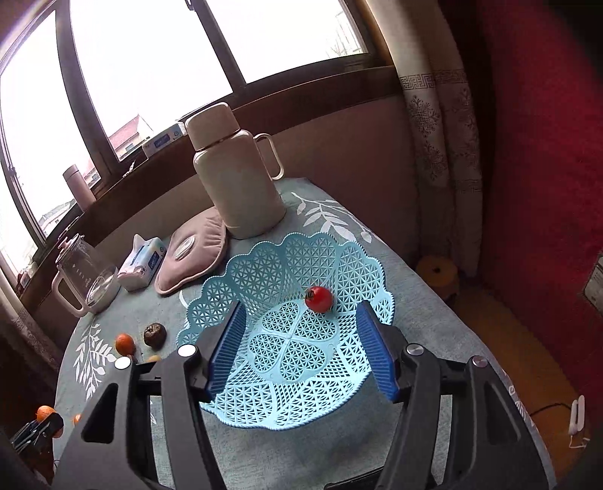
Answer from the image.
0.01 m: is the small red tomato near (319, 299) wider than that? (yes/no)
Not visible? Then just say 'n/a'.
Yes

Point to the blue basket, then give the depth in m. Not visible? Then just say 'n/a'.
(339, 400), 0.127 m

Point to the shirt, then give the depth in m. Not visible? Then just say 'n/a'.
n/a

